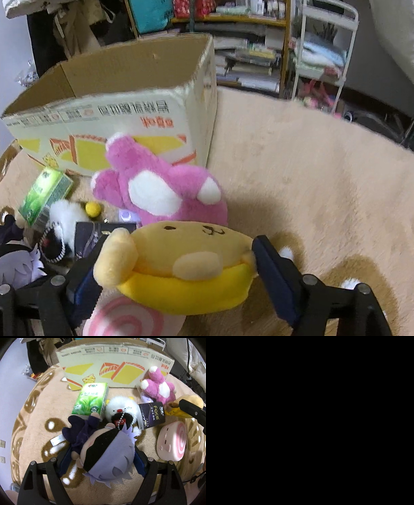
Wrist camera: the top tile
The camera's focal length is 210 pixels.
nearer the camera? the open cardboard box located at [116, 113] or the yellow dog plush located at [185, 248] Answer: The yellow dog plush, by the look of it.
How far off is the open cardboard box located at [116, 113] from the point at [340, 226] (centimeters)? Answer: About 23.2 centimeters, straight-line.
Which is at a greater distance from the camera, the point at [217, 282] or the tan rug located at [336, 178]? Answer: The more distant is the tan rug located at [336, 178].
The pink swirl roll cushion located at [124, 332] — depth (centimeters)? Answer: I'd estimate 9.4 centimeters.
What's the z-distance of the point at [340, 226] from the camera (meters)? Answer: Depth: 0.178 meters.
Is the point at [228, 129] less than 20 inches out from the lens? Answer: yes
